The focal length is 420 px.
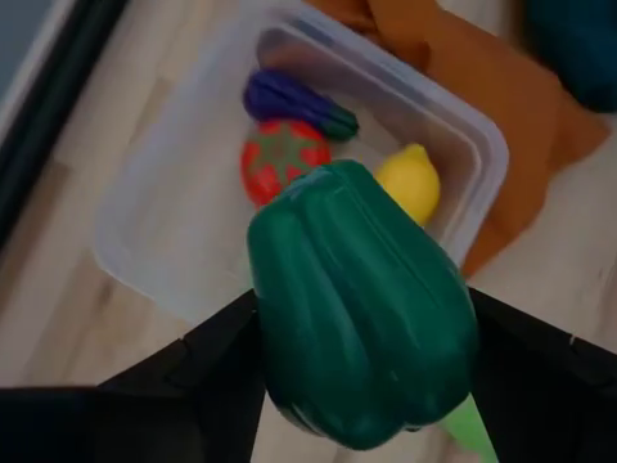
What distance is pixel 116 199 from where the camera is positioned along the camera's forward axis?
0.20 metres

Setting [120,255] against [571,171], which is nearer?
[120,255]

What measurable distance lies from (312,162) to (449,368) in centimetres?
17.2

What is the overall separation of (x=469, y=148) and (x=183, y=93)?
15.7cm

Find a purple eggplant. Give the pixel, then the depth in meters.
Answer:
[295, 103], 0.247 meters

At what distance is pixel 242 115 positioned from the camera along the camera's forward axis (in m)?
0.28

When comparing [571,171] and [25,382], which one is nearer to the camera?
[25,382]

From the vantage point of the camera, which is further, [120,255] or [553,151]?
[553,151]

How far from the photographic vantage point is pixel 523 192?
238mm

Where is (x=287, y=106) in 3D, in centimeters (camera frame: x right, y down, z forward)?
(-1.2, -7.4, 24.6)

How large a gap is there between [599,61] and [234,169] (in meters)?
0.24

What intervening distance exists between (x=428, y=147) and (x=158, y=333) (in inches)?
8.00

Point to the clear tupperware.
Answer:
[492, 144]

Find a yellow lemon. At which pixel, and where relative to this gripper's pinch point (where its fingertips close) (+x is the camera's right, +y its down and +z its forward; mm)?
(413, 183), offset (46, -48, 130)

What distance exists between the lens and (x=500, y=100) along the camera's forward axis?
0.23 metres

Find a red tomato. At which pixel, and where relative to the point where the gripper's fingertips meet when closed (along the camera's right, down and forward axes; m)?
(283, 157), offset (-0.028, -0.060, 0.117)

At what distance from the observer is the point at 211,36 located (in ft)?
0.92

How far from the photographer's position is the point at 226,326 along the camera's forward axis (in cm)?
8.1

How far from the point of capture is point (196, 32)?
0.28 m

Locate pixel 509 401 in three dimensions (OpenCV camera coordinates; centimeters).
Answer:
(3.8, 3.2, 7.7)

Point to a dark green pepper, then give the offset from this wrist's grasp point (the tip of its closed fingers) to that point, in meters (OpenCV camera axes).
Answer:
[360,320], offset (-0.006, -0.005, -0.039)

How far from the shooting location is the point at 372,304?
69 millimetres
